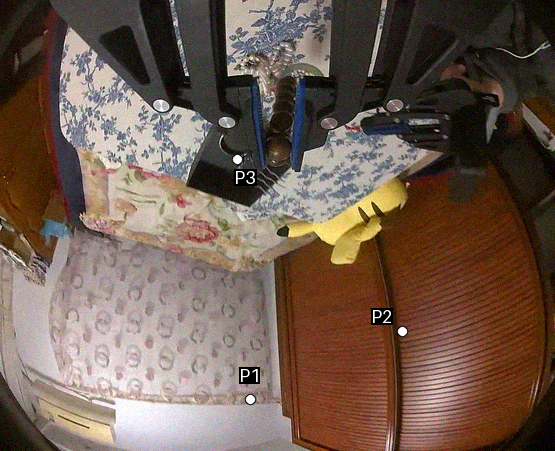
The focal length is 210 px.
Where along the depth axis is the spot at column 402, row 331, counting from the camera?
28.3 inches
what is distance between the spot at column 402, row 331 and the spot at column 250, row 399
73.3 inches
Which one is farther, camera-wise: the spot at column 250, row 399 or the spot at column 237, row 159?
the spot at column 250, row 399
